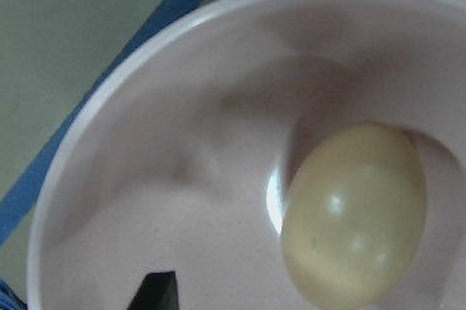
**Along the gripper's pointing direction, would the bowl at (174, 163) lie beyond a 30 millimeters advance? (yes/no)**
No

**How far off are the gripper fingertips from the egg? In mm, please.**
18 millimeters

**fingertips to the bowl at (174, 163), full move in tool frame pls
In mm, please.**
52 millimeters left, then 29 millimeters up, then 18 millimeters forward

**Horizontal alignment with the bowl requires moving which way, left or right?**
Left

